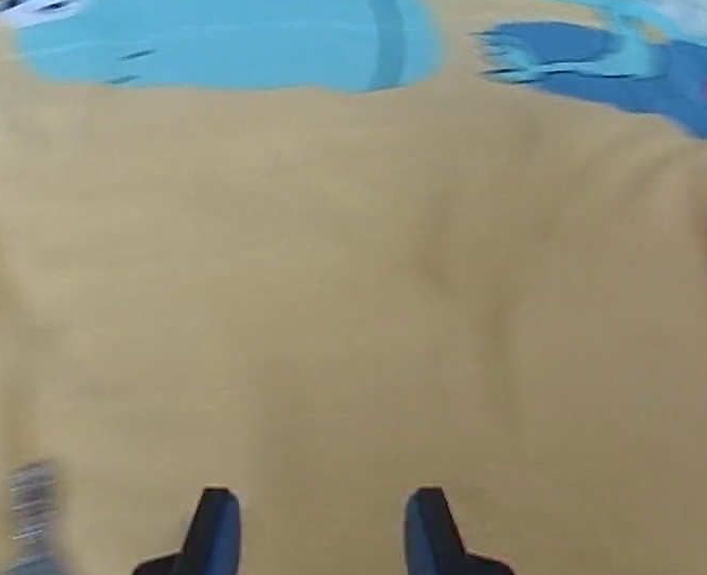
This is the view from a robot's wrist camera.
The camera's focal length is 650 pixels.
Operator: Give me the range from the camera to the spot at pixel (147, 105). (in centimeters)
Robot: 37.1
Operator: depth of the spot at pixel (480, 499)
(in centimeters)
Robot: 23.5
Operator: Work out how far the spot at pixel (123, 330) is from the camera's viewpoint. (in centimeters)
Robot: 27.0
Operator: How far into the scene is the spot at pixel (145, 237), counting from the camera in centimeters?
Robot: 30.4
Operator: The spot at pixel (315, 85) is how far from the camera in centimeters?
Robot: 39.8
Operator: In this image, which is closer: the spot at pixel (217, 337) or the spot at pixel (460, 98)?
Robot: spot at pixel (217, 337)
